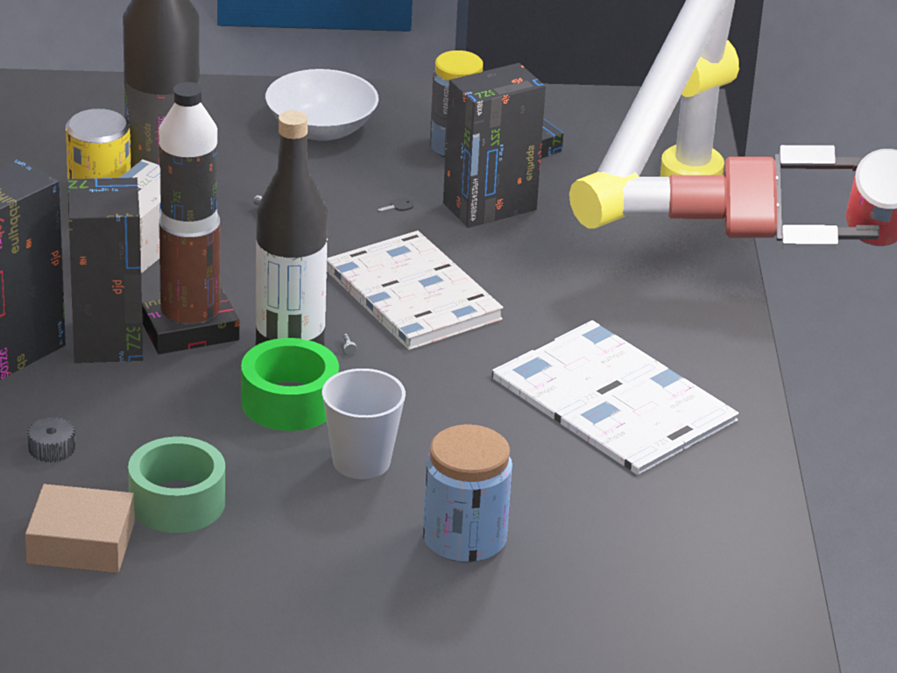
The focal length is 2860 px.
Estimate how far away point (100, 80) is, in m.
3.638
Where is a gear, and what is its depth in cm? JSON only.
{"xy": [51, 439], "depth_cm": 297.4}
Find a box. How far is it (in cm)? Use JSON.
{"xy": [189, 335], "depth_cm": 314.8}
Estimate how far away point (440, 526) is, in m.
2.853
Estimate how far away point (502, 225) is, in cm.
339.6
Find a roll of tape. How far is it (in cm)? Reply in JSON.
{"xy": [180, 501], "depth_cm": 287.1}
